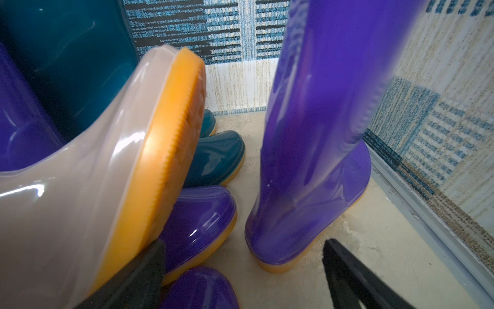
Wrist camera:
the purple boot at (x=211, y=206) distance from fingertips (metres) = 0.08
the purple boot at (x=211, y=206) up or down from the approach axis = down
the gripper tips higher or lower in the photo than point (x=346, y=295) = higher
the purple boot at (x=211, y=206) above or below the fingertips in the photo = above
